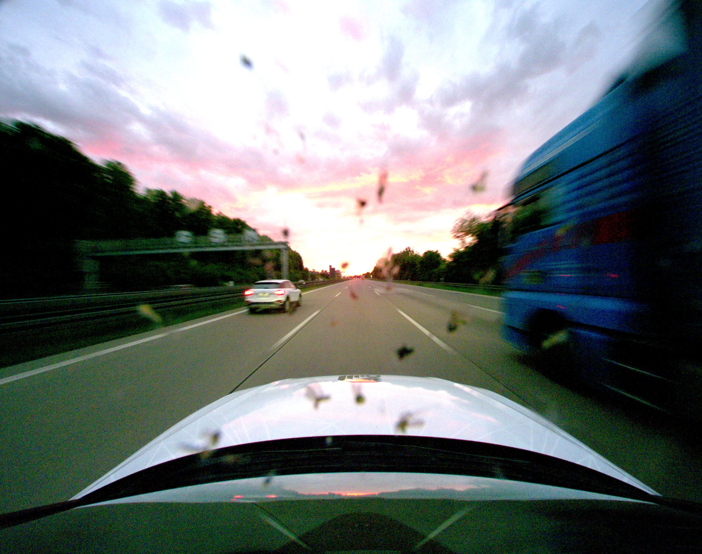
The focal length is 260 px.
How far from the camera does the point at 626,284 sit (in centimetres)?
268

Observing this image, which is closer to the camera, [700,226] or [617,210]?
[700,226]

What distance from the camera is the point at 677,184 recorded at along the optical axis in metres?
2.25

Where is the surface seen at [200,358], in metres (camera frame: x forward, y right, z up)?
(5.02, -2.97, -1.58)

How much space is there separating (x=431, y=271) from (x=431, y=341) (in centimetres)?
4721

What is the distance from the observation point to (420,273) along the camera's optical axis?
210 ft

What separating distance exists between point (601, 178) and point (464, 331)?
4.94 m

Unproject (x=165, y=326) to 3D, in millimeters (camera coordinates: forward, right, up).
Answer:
(8641, -6265, -1659)

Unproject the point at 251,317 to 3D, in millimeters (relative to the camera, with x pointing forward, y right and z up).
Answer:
(10159, -4028, -1626)

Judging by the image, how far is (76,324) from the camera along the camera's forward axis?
649cm

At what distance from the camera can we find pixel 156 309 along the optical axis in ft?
29.6

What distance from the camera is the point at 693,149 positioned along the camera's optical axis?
2.15 m

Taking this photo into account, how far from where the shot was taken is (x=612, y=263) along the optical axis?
111 inches

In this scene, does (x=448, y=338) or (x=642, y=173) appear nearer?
(x=642, y=173)

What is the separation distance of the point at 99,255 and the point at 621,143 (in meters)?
43.6

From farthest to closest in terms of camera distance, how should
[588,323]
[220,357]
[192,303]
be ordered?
[192,303]
[220,357]
[588,323]

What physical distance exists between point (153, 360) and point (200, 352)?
0.77 metres

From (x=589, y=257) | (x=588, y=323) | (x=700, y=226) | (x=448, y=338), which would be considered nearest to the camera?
(x=700, y=226)

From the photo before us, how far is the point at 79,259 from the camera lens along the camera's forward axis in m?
30.1

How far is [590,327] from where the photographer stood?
3.38m

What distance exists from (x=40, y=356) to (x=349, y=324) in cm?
697

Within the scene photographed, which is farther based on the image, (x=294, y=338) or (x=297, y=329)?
(x=297, y=329)

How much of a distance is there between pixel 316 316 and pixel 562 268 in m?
8.25
